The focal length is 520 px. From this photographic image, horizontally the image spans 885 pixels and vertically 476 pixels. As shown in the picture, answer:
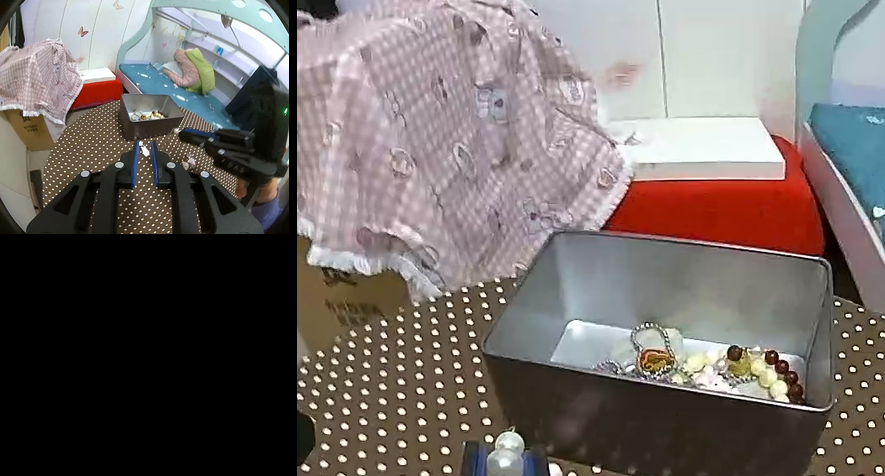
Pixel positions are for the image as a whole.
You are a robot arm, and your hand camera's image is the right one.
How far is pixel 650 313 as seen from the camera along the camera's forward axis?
0.290 meters

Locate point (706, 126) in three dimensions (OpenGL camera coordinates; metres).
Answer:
(0.318, 0.310, -1.384)

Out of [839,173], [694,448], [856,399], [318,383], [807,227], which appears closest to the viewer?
[694,448]

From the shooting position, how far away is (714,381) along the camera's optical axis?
0.252m

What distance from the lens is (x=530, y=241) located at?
116.1 centimetres

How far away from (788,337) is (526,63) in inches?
37.69

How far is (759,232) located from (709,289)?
1018mm

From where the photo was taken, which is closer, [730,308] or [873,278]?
[730,308]

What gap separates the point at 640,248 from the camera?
26.5 centimetres

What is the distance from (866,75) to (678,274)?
1357 mm

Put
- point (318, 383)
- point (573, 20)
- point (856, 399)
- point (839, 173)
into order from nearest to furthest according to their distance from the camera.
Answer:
point (856, 399), point (318, 383), point (839, 173), point (573, 20)

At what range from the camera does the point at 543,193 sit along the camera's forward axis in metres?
1.173

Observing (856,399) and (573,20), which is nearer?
(856,399)

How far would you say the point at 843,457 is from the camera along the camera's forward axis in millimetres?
216

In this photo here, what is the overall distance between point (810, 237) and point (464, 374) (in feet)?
3.663

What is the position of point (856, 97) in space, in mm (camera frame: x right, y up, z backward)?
(768, 426, -1322)

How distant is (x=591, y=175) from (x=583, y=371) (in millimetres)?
1034

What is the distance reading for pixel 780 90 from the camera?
1371mm

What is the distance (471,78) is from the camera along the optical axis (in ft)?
3.270

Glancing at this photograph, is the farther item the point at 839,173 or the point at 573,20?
the point at 573,20

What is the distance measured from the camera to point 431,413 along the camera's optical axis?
26.3 cm

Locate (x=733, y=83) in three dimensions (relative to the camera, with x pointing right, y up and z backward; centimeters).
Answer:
(40.6, 44.0, -138.2)

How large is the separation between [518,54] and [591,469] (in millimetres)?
987
